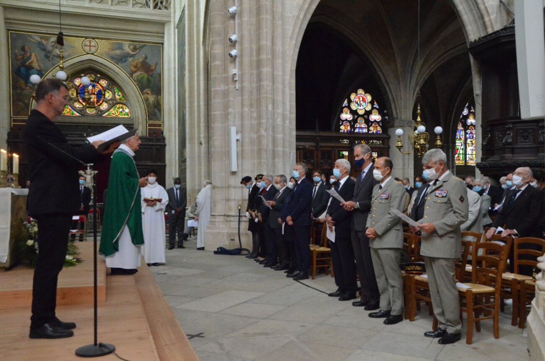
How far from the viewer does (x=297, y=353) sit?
4039 millimetres

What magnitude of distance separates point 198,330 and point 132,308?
1.10 metres

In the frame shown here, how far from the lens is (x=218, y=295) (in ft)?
21.0

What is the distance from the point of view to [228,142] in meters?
11.3

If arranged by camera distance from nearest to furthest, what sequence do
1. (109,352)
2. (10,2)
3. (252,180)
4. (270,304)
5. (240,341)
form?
(109,352) < (240,341) < (270,304) < (252,180) < (10,2)

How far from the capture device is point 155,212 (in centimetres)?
904

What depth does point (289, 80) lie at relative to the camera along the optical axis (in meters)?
11.4

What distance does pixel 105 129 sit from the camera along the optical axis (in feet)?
71.3

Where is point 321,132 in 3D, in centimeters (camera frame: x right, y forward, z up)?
(182, 1783, 178)

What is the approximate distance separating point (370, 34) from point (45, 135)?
1634 cm

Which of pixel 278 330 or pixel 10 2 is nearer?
pixel 278 330

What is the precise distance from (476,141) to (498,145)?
146 cm

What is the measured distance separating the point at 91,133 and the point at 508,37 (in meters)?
17.1

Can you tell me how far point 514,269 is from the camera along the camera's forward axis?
5.10 metres

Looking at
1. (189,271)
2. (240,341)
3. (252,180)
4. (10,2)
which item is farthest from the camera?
(10,2)

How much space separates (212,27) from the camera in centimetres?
1172

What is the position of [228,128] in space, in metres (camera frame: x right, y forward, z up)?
(-1.01, 11.16, 1.21)

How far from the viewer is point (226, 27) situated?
1137cm

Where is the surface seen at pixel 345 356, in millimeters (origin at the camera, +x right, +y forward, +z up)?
(605, 3979, -1450)

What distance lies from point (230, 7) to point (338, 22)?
6.99m

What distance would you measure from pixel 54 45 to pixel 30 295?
19.9m

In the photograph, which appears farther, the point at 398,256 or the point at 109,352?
the point at 398,256

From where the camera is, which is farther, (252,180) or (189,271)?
(252,180)
